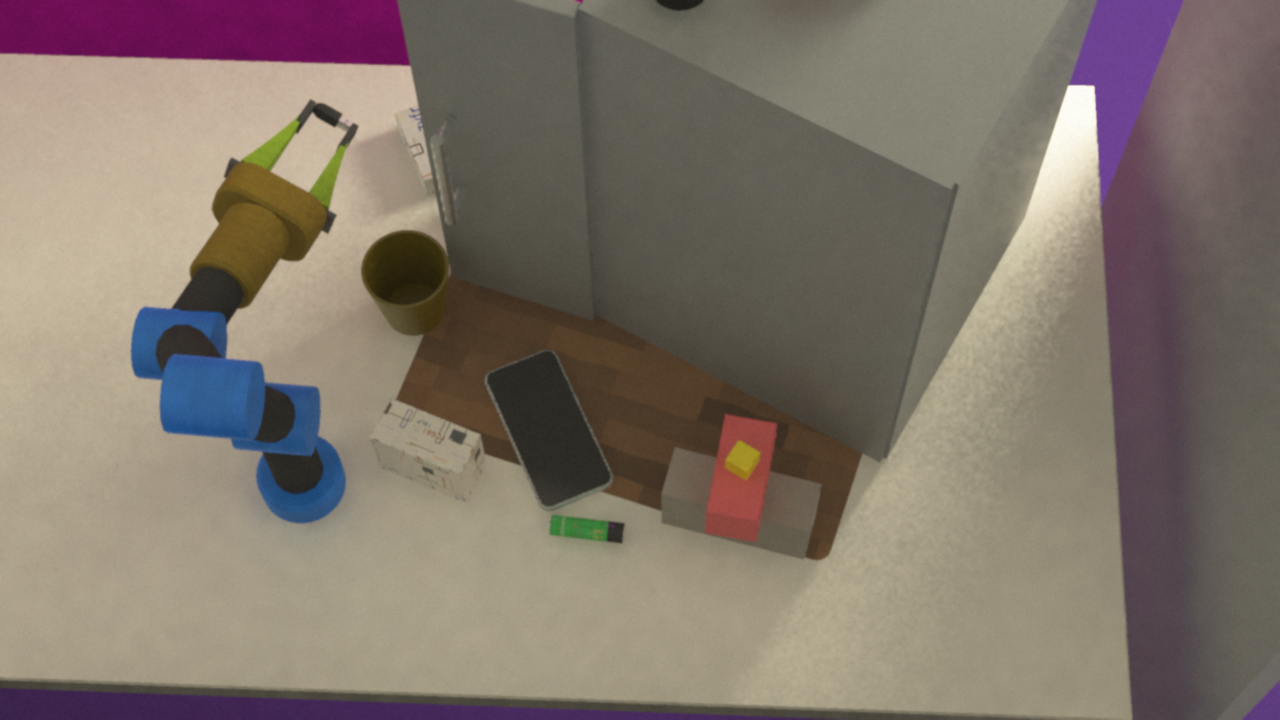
Tell me the distance from the camera to the cup at (407, 280). Measure in m.
Answer: 1.94 metres
the depth at the plug at (331, 116) in m?
Answer: 1.84 metres
What's the spatial distance between the block at (742, 460) and point (638, 337) in m?
Answer: 0.25 metres
For this image, is the camera closer to point (638, 337) or not, when compared with point (764, 268)?
Answer: No
Distance from camera to point (279, 12) minus distance to point (807, 385): what is it in m?
Answer: 0.70 metres
Is point (943, 93) farther from the camera than the block at (742, 460)?
Answer: No
Estimate the distance between the camera and point (402, 459). Measure in m.
Answer: 1.82 metres
What depth does the camera see point (263, 78) at in m?
Answer: 2.05 metres
